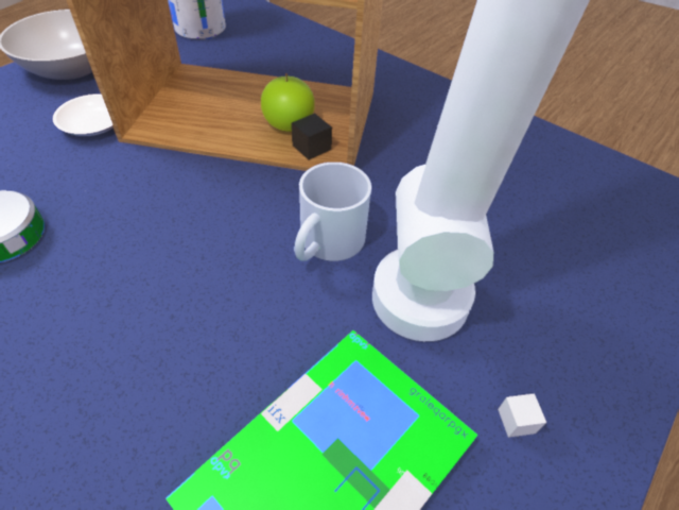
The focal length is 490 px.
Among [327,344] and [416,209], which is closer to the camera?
[416,209]

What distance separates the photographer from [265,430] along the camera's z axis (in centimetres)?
40.7

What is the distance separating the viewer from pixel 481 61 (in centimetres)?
29.1

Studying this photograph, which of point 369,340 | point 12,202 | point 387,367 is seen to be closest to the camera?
point 387,367

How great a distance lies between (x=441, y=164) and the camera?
354 mm

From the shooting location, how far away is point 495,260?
55.6 centimetres

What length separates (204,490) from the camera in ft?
1.23

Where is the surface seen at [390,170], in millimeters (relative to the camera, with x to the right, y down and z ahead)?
(69, -113, 650)

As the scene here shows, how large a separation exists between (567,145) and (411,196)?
1.330 ft

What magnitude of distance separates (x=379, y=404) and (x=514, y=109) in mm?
263

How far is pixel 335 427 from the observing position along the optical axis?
0.41 metres

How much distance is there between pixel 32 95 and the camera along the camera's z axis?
0.73 meters

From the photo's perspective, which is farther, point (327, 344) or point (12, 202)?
point (12, 202)

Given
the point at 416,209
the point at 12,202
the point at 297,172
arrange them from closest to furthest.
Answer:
the point at 416,209, the point at 12,202, the point at 297,172

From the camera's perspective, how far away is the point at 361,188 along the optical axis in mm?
538

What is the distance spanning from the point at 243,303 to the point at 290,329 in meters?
0.06

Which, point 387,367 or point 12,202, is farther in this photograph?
point 12,202

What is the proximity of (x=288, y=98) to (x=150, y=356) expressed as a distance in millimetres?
363

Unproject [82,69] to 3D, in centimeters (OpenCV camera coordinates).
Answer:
(-38.4, -27.7, 72.8)

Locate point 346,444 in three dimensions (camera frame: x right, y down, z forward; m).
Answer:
(0.006, 0.156, 0.402)

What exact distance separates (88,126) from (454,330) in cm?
56.3

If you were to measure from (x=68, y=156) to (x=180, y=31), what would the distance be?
1.113 ft

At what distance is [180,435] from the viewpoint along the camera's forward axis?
416 millimetres
